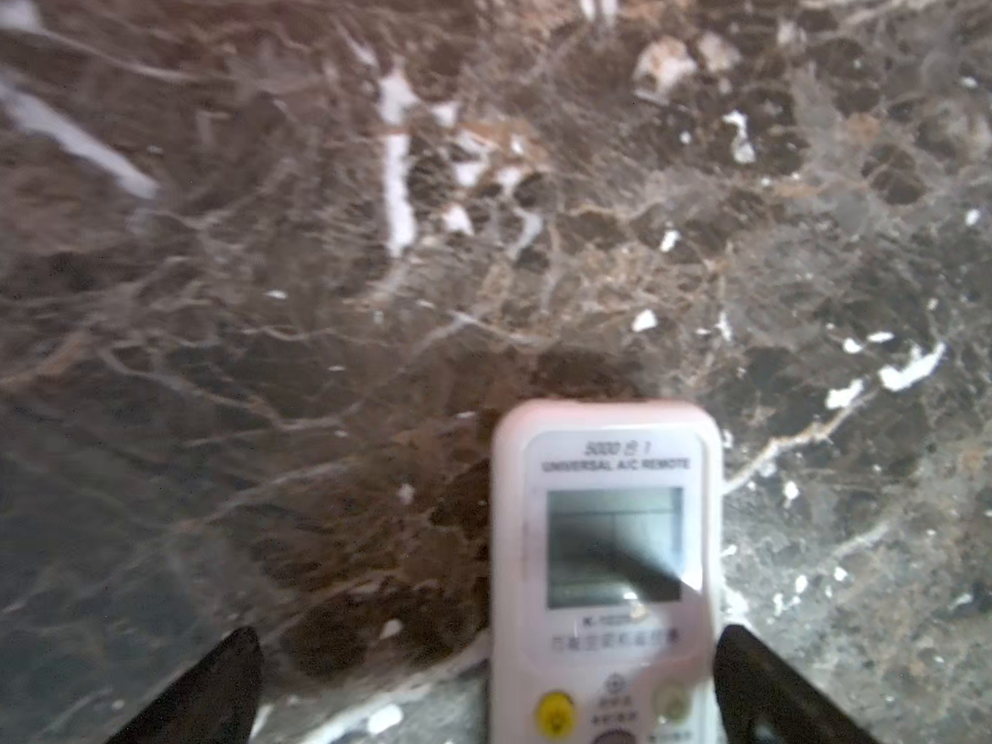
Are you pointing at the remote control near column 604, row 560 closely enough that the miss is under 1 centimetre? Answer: no
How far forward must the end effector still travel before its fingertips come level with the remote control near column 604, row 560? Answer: 0.9 centimetres
